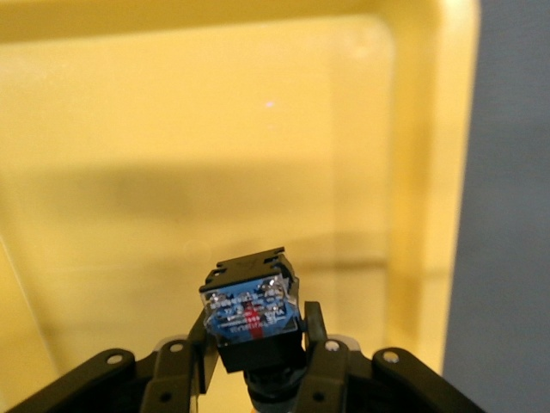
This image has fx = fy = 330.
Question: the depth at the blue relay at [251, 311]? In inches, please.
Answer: About 5.0 inches

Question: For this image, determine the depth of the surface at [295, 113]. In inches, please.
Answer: About 6.5 inches

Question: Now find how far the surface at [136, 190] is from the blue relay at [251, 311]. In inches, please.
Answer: About 3.8 inches

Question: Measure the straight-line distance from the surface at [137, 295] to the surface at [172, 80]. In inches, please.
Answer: About 4.9 inches

